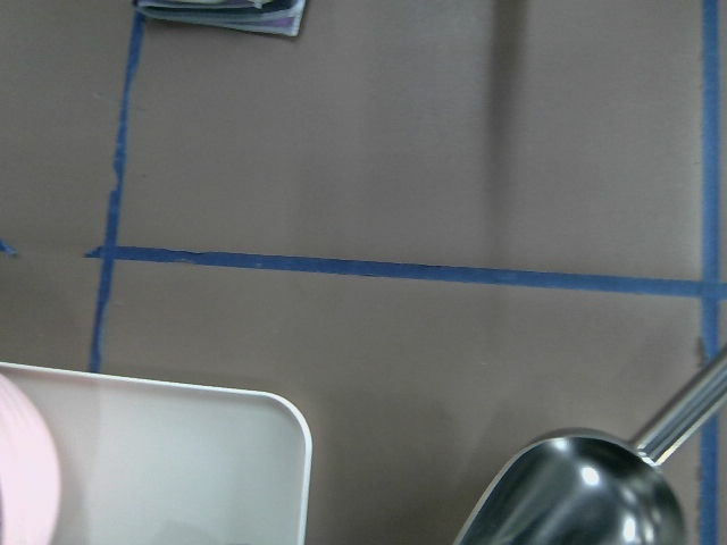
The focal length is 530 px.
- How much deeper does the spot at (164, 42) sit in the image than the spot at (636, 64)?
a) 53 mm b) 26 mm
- a
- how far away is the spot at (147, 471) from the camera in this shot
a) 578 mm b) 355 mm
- b
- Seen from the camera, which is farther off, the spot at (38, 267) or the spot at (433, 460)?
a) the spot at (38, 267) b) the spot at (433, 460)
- a
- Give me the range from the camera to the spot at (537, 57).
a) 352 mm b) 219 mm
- a
